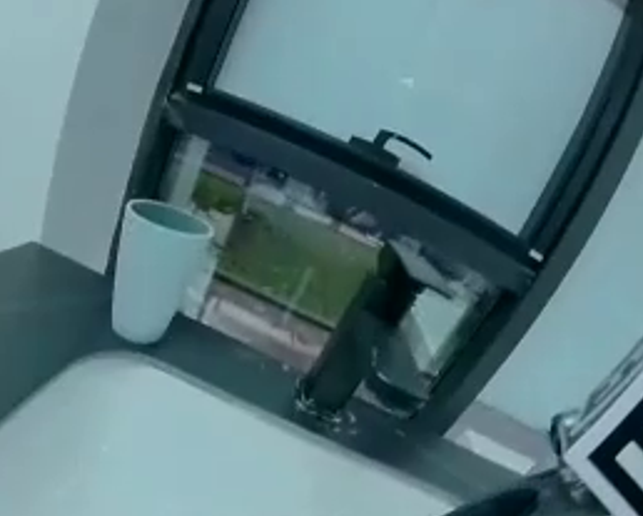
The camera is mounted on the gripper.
Prompt: what is distance of the surface at [235, 90] to the camera
Response: 1076 millimetres

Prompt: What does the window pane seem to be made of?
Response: It seems to be made of glass.

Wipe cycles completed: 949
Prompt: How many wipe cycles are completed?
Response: 949 wipe cycles have been completed.

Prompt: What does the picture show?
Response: A tilted view of a white basin with a dark faucet and a pale cup beside it, in front of a dark-framed window looking out on grass.

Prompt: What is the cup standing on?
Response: A dark countertop.

Prompt: Tell me which of the cup seen at [160, 267] and the surface at [377, 175] is more distant from the lens.
Response: The surface at [377, 175]

Prompt: I need to know: is the surface at [312, 163] over 800 millimetres from the camera?
Response: Yes

